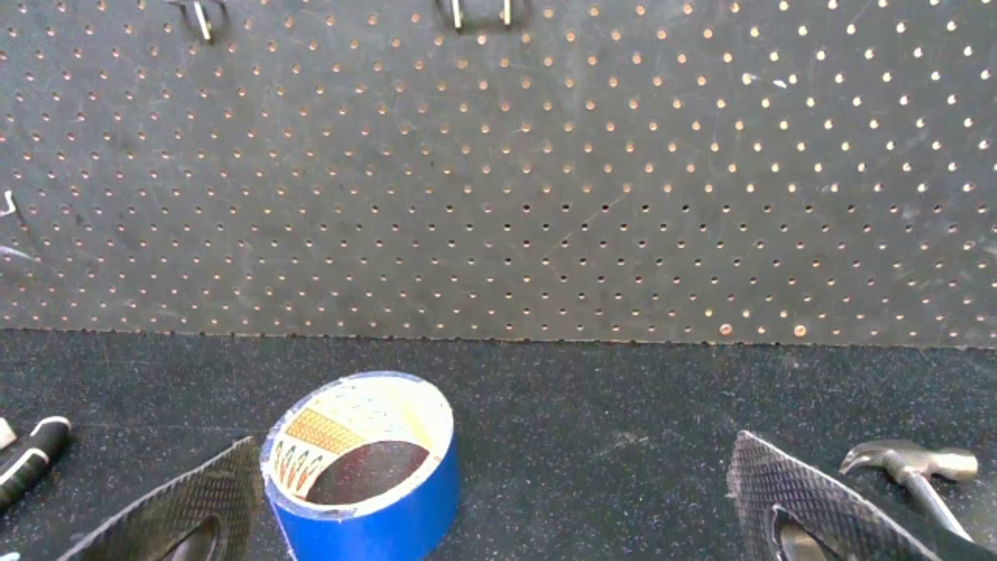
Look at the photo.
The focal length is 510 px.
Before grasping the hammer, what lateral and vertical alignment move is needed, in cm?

right by 21.3 cm / down by 13.0 cm

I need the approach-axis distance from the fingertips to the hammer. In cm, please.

roughly 11.8 cm

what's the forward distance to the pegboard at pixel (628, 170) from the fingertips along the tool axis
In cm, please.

roughly 24.8 cm

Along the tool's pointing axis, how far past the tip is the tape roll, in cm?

roughly 13.8 cm

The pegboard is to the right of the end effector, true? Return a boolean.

true

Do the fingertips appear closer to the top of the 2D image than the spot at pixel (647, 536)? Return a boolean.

true

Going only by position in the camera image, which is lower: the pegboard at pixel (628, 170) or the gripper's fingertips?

the gripper's fingertips

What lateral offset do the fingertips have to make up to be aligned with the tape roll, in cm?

left by 8.2 cm

